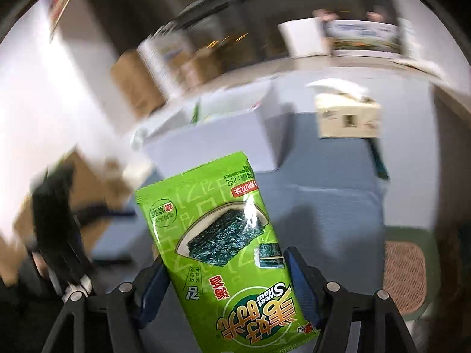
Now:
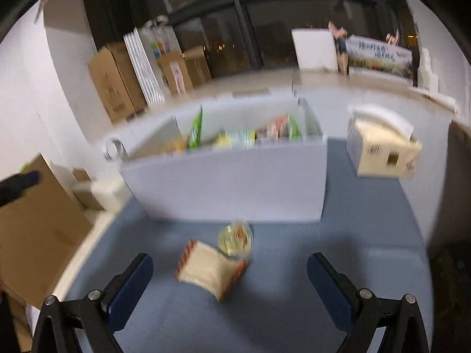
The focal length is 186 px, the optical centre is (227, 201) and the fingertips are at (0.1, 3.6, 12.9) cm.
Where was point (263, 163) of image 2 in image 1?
[224, 130]
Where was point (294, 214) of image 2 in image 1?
[252, 165]
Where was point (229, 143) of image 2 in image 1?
[209, 120]
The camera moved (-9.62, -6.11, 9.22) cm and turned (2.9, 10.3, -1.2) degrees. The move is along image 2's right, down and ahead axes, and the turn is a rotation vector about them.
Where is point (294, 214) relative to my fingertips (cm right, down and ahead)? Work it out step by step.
Match in image 1: (252, 165)
Lens distortion: small
Corrected for the turn = (252, 165) rotated by (-2.9, -10.3, 1.2) degrees = (219, 175)
Shift in x = 219 - 294 = -75 px
Pixels from centre = 219 - 227 = -8 px
Depth = (focal length * move right - pixels from centre * move ahead) / shift = (186 * (-9.62) - (-8) * 9.22) / (-75) = (-1789.32 - (-73.76)) / (-75) = -1715.56 / (-75) = 22.9 cm
Right of the camera ≈ 8.5 cm
Down from the camera ≈ 1.6 cm
From the fingertips = (right, down, depth) - fingertips = (8.5, 1.6, 22.9) - (0.1, 3.6, 12.9) = (8.4, -2.0, 10.0) cm
Between the fingers? no
